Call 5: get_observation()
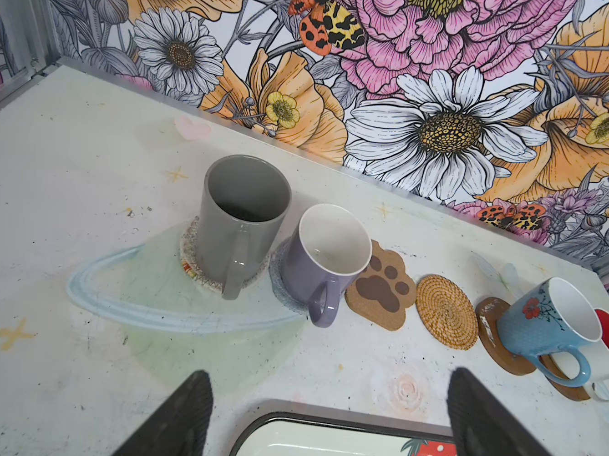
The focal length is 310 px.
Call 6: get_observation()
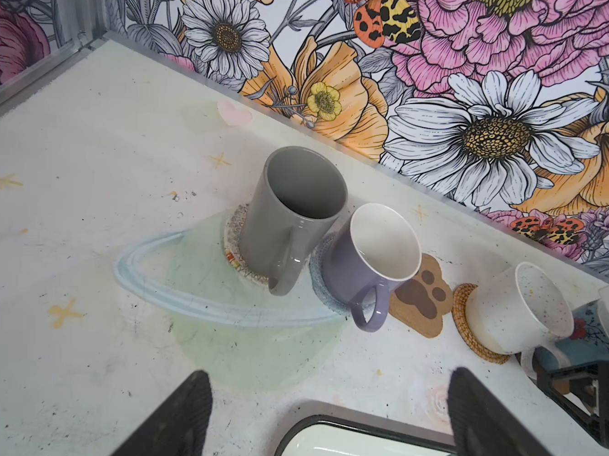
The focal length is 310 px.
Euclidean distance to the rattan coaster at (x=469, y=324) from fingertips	395 mm
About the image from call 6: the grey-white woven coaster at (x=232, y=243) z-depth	339 mm
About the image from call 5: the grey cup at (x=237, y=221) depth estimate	260 mm
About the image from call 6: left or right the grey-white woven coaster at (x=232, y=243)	Left
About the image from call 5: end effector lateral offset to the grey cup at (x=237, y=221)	77 mm to the left
